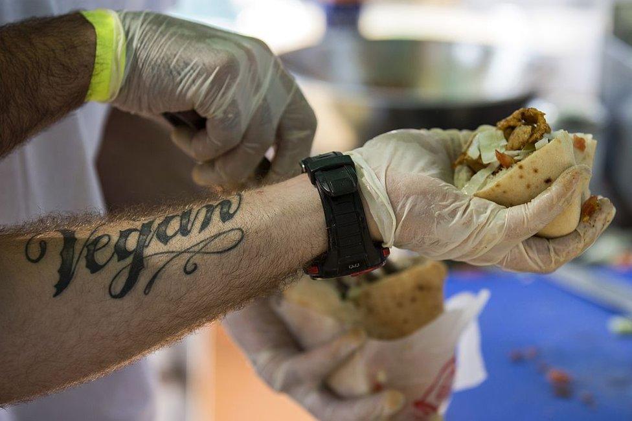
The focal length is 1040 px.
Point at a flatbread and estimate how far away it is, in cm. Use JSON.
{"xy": [381, 300], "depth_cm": 85.3}
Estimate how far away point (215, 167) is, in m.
0.831
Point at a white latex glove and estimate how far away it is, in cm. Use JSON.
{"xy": [462, 213], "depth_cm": 69.5}
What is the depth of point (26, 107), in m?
0.749
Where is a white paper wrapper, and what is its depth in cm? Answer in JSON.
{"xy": [404, 355], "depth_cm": 85.3}
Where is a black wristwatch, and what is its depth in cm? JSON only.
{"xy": [342, 219], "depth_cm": 69.3}
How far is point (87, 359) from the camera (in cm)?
65.9
